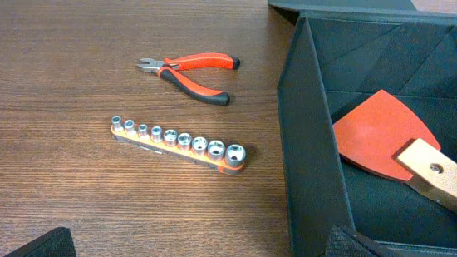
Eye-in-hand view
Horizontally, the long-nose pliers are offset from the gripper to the left.
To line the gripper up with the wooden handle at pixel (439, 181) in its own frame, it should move 0.18 meters to the right and 0.04 meters down.
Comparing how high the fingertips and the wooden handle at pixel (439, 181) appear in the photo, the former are lower.
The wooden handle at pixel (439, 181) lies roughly 0.21 meters from the fingertips.
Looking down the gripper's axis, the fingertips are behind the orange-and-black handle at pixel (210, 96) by 0.19 meters.
